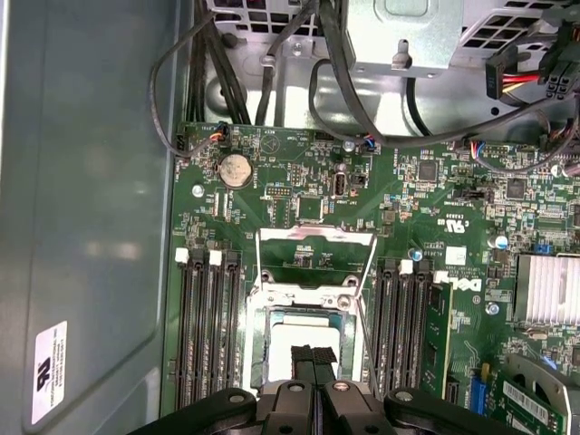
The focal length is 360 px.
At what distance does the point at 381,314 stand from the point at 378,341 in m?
0.018

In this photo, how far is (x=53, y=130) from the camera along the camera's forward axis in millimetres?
115

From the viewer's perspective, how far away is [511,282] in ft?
0.758

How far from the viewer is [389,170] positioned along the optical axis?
0.230 meters

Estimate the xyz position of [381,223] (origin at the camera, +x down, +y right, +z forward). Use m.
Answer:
(0.001, 0.059, 0.231)

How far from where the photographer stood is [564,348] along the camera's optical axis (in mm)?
232

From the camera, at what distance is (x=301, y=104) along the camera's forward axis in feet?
0.800

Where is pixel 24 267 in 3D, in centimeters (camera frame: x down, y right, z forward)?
(1.4, -8.0, 10.7)

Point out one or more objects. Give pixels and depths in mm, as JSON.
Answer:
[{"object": "cpu cover", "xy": [316, 232], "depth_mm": 228}]

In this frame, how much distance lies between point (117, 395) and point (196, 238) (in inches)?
3.79

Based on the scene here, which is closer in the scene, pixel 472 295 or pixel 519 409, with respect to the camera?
pixel 519 409

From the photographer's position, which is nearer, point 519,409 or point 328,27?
point 328,27

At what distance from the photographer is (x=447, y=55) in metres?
0.149

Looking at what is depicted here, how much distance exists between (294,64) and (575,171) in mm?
193

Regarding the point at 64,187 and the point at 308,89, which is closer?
the point at 64,187

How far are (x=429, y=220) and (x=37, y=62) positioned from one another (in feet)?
0.697

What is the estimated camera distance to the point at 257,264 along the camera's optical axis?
21.8 centimetres

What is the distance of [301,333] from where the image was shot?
0.223 m
